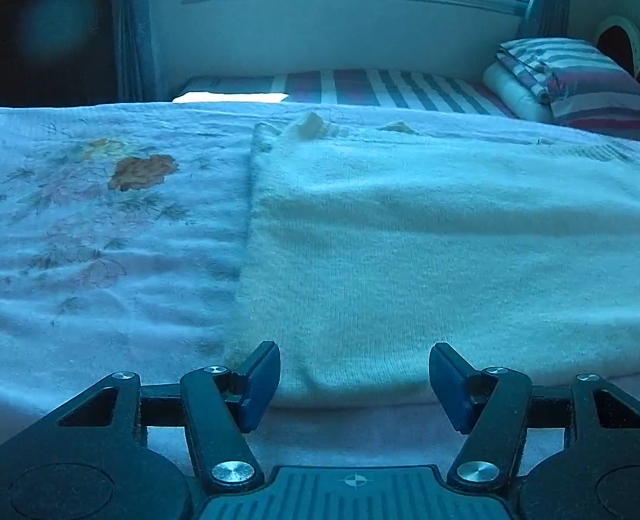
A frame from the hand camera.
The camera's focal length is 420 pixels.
est. distance the fuzzy cream garment at <467, 256> to the bed at <49, 223>:
11.4 inches
which nearer the fuzzy cream garment at <467, 256> or the bed at <49, 223>:
the fuzzy cream garment
direct distance the spot at <102, 195>–the spot at <444, 356>:
11.1 inches
further back: the spot at <55, 301> or the spot at <444, 356>:
the spot at <55, 301>
lens-to-spot at <102, 195> distance:
11.6 inches
distance from camera to the spot at <597, 108>:
44.5 inches
real distance the spot at <55, 301> to the spot at <318, 41>:
71.9 inches
